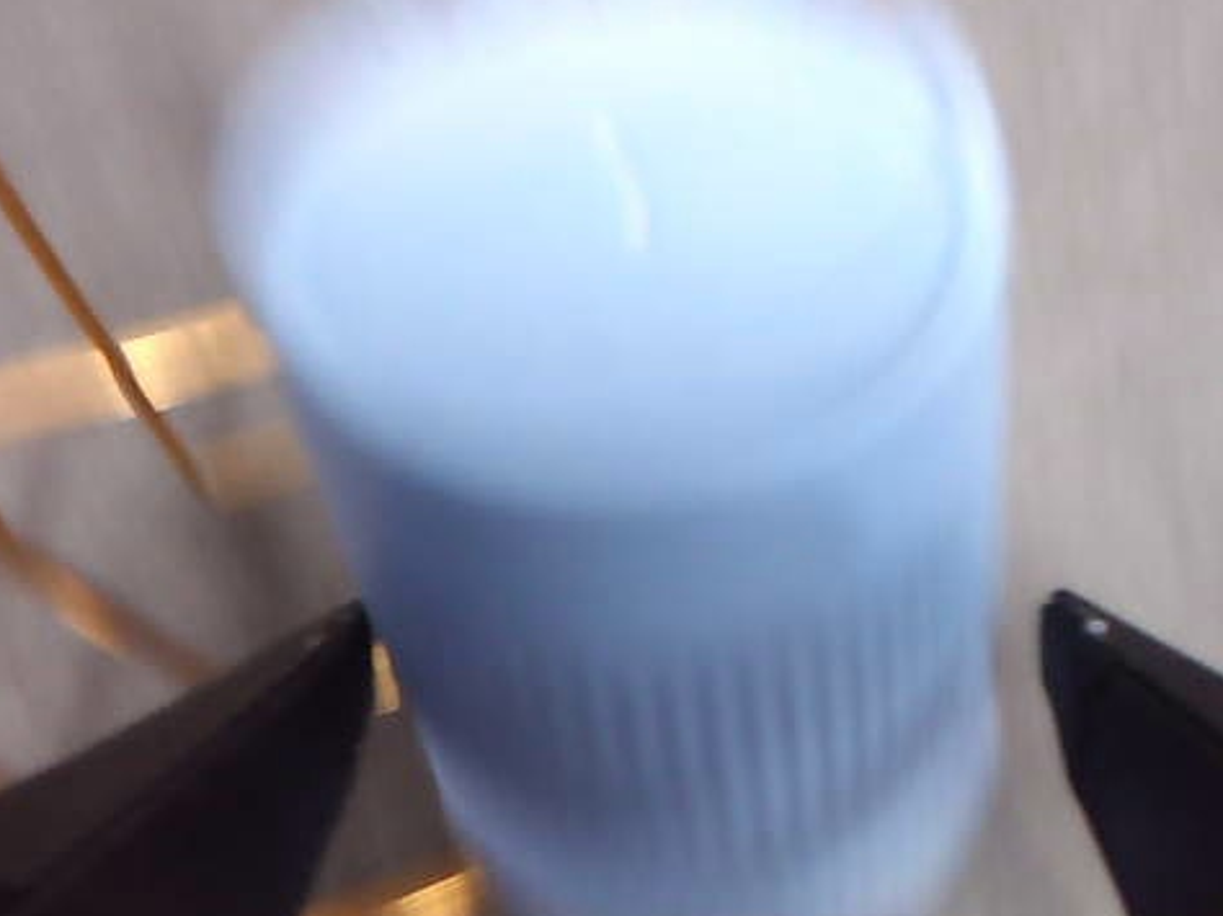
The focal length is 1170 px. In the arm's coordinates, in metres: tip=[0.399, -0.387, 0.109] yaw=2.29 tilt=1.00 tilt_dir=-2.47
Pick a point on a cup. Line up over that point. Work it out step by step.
Cup: at (641, 421)
Spot straight below the gripper: (709, 636)
Error right in the image ≈ -0.010 m
Error up in the image ≈ -0.006 m, ignoring height (the point only appears above the landing spot because of the viewpoint)
Image right, in the arm's axes = (cos(yaw), sin(yaw)) = (cos(2.29), sin(2.29)) = (-0.659, 0.752)
Image up, in the arm's axes = (-sin(yaw), cos(yaw)) = (-0.752, -0.659)
Move = error right × image right + error up × image up = -0.010 × (-0.659, 0.752) + (-0.006) × (-0.752, -0.659) = (0.011, -0.004) m
New position = tip + move = (0.399, -0.387) + (0.011, -0.004) = (0.410, -0.391) m
Distance to move = √(0.011² + (-0.004)²) = 0.012 m
Lined up before moving (within 0.02 m)? 0.012 < 0.02, so yes
